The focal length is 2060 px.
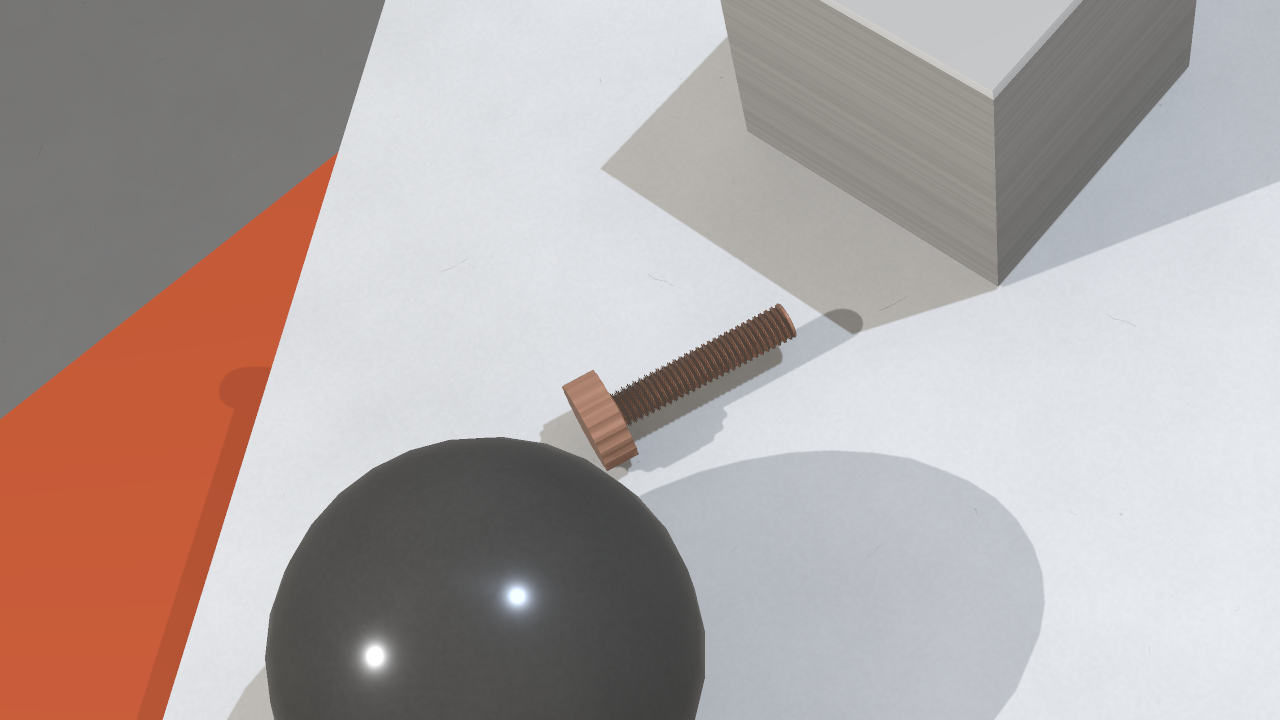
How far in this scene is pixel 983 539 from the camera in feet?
0.967

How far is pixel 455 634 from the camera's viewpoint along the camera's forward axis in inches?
9.46

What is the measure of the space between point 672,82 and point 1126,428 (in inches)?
3.79

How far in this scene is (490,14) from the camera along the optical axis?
1.167 ft

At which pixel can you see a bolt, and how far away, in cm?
(667, 384), 30.5 cm

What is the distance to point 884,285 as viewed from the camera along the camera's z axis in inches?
12.50

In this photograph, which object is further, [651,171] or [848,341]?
[651,171]

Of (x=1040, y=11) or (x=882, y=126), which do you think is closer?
(x=1040, y=11)

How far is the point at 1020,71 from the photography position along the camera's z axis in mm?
273

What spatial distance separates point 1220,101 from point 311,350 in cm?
14.9

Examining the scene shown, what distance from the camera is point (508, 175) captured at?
33.9 cm

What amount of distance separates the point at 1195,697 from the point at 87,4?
167.2cm

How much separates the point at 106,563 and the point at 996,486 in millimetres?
422

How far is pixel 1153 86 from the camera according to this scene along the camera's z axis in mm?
319

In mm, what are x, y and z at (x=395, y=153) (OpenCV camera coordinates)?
(-41, -35, 345)

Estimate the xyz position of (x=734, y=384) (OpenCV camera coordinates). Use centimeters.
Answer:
(1.4, 0.4, 31.3)

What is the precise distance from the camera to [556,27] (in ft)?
1.155
